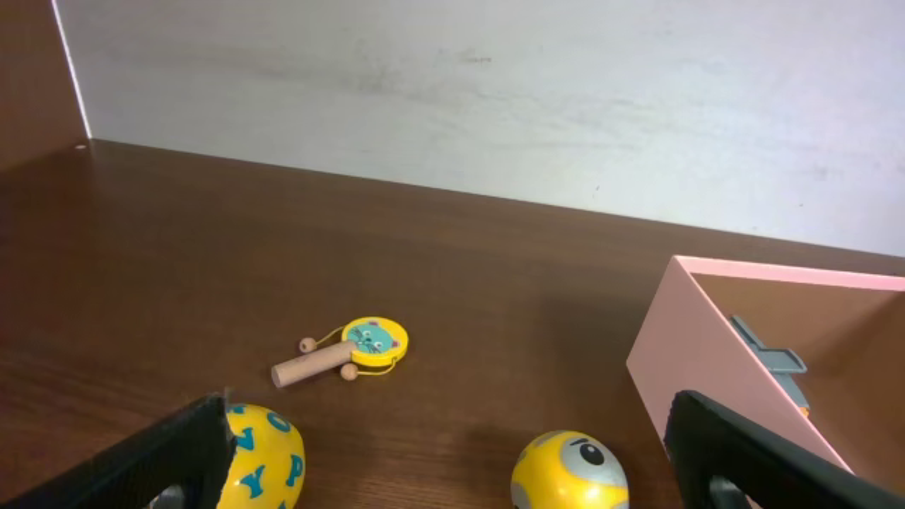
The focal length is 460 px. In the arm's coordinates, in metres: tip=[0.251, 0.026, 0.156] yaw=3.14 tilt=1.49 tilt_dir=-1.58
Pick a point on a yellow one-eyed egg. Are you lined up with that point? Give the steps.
Yellow one-eyed egg: at (567, 474)
Spot straight below the gripper: below the picture
Offset right in the picture ≈ 0.069 m
Offset up in the picture ≈ 0.068 m
Picture right, in the arm's axes = (cos(yaw), sin(yaw)) = (cos(3.14), sin(3.14)) = (-1.000, 0.002)
Picture up, in the arm's axes = (-sin(yaw), cos(yaw)) = (-0.002, -1.000)
Move = offset right × picture right + offset up × picture up = 0.069 × (-1.000, 0.002) + 0.068 × (-0.002, -1.000) = (-0.069, -0.068) m
Target = tip + move = (0.251, 0.026) + (-0.069, -0.068) = (0.182, -0.042) m
Length of the move = √((-0.069)² + (-0.068)²) = 0.097 m
Lined up (within 0.02 m)? 0.097 ≥ 0.02, so no
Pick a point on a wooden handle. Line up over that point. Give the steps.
Wooden handle: at (308, 365)
Spot straight below the gripper: below the picture
Offset right in the picture ≈ -0.078 m
Offset up in the picture ≈ 0.162 m
Picture right, in the arm's axes = (cos(yaw), sin(yaw)) = (cos(3.14), sin(3.14)) = (-1.000, 0.002)
Picture up, in the arm's axes = (-sin(yaw), cos(yaw)) = (-0.002, -1.000)
Move = offset right × picture right + offset up × picture up = -0.078 × (-1.000, 0.002) + 0.162 × (-0.002, -1.000) = (0.078, -0.162) m
Target = tip + move = (0.251, 0.026) + (0.078, -0.162) = (0.329, -0.136) m
Length of the move = √(0.078² + (-0.162)²) = 0.180 m
Lined up before moving (within 0.02 m)? 0.180 ≥ 0.02, so no
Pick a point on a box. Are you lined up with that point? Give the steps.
Box: at (827, 313)
Spot straight below the gripper: below the picture
Offset right in the picture ≈ 0.293 m
Offset up in the picture ≈ 0.205 m
Picture right, in the arm's axes = (cos(yaw), sin(yaw)) = (cos(3.14), sin(3.14)) = (-1.000, 0.002)
Picture up, in the arm's axes = (-sin(yaw), cos(yaw)) = (-0.002, -1.000)
Move = offset right × picture right + offset up × picture up = 0.293 × (-1.000, 0.002) + 0.205 × (-0.002, -1.000) = (-0.293, -0.204) m
Target = tip + move = (0.251, 0.026) + (-0.293, -0.204) = (-0.042, -0.178) m
Length of the move = √((-0.293)² + (-0.204)²) = 0.357 m
Lined up (within 0.02 m)? 0.357 ≥ 0.02, so no
